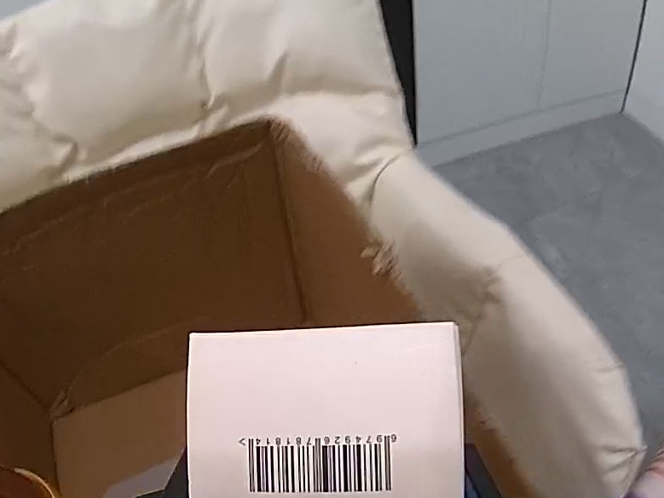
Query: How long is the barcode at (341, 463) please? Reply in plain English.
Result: Roughly 2.5 centimeters at its longest.
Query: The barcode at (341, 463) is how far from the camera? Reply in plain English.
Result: I'd say 8.8 centimeters.
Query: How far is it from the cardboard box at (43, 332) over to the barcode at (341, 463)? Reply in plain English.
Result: approx 36.0 centimeters
